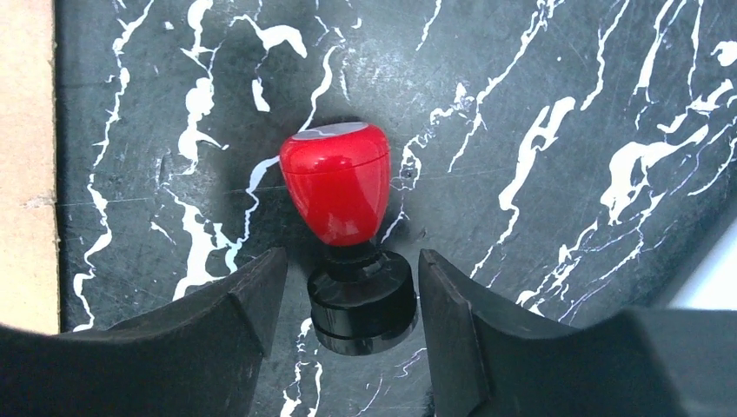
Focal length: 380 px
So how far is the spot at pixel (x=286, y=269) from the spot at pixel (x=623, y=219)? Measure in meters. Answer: about 0.162 meters
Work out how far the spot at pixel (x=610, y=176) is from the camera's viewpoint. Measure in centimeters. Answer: about 17.2 centimeters
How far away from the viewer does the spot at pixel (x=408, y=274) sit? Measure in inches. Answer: about 5.5 inches
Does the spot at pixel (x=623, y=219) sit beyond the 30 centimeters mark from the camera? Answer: no
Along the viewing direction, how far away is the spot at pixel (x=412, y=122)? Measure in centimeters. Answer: about 14.4 centimeters
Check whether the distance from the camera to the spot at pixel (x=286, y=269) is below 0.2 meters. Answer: yes
